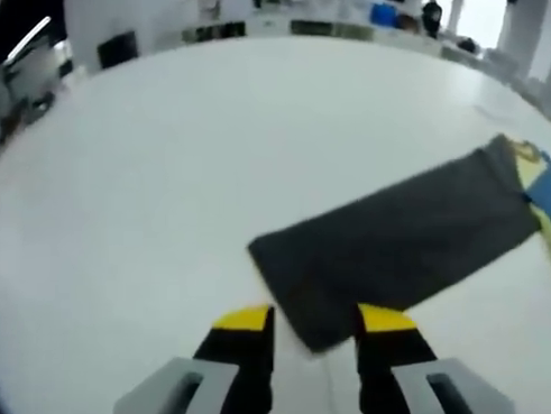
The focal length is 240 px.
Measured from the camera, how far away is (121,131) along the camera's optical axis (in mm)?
299

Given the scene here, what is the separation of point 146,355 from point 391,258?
18.1 centimetres

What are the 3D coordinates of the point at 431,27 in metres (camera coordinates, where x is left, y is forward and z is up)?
(-1.674, 1.703, 2.100)

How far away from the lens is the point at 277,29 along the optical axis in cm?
167.3

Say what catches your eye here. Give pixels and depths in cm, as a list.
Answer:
- white tabletop [170,168]: 22.8 cm
- dark grey sleeve [400,245]: 15.8 cm

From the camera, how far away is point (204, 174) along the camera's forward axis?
0.220 m

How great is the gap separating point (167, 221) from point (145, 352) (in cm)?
10.6

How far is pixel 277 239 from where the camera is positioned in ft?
0.553

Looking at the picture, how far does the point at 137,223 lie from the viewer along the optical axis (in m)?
0.185

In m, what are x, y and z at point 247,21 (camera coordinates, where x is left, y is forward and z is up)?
(0.310, 1.590, 1.572)

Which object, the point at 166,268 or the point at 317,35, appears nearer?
the point at 166,268

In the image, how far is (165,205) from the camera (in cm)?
19.6

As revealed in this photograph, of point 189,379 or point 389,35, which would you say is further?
point 389,35

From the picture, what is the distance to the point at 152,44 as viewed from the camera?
169.3 cm

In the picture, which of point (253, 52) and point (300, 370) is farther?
point (253, 52)

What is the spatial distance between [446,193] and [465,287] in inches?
3.97

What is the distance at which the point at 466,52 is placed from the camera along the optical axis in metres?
1.528

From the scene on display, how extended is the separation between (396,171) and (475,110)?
37.8cm
